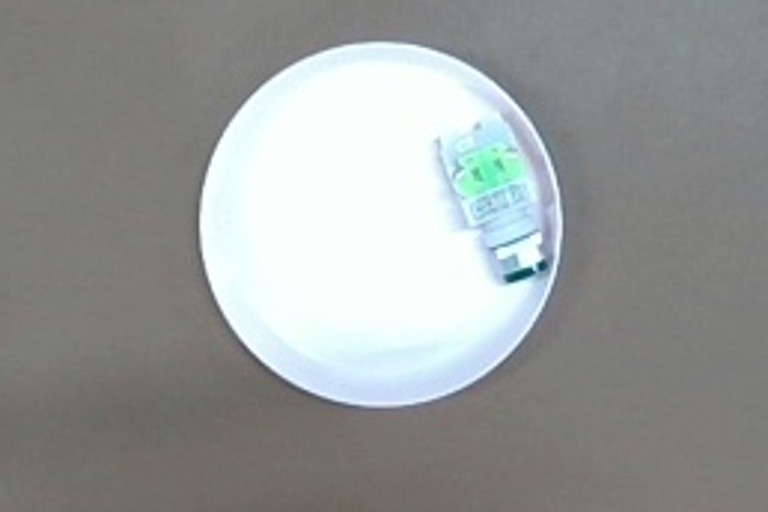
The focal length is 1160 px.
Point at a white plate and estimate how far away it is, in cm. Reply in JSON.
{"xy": [346, 266], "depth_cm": 60.2}
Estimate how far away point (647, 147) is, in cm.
59.0
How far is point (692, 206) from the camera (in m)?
0.59
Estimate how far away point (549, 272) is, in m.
0.59
